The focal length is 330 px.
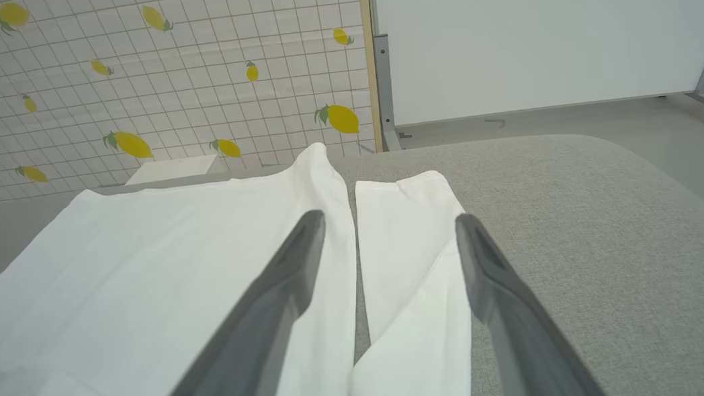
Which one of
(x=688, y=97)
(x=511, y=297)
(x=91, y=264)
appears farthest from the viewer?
(x=688, y=97)

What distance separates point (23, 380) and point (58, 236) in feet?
0.612

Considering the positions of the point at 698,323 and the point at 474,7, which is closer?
the point at 698,323

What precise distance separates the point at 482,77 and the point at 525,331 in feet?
3.641

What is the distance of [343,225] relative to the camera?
323 mm

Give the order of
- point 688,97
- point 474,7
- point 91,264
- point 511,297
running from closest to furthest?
point 511,297 → point 91,264 → point 474,7 → point 688,97

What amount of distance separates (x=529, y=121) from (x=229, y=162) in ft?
3.410

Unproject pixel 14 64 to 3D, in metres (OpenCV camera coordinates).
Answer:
(-0.825, -0.326, 0.826)

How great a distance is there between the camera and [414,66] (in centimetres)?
100.0

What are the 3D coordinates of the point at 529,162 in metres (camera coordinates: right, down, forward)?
(0.217, -0.043, 0.387)

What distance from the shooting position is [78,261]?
341 mm

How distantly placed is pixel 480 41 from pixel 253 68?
2.151ft

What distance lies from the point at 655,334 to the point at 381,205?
0.239m

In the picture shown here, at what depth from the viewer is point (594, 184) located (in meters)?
0.340

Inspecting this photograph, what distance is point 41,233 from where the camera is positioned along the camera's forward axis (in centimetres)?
39.3

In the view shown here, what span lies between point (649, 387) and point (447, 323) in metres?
0.125

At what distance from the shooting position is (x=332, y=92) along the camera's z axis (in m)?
0.882

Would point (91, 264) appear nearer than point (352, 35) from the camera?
Yes

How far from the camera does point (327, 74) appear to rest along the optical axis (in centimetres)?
85.3

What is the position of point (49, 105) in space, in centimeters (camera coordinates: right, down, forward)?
(-78.6, -24.2, 89.2)

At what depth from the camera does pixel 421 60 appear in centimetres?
99.0

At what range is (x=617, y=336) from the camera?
0.210 metres

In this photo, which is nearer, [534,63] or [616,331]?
[616,331]
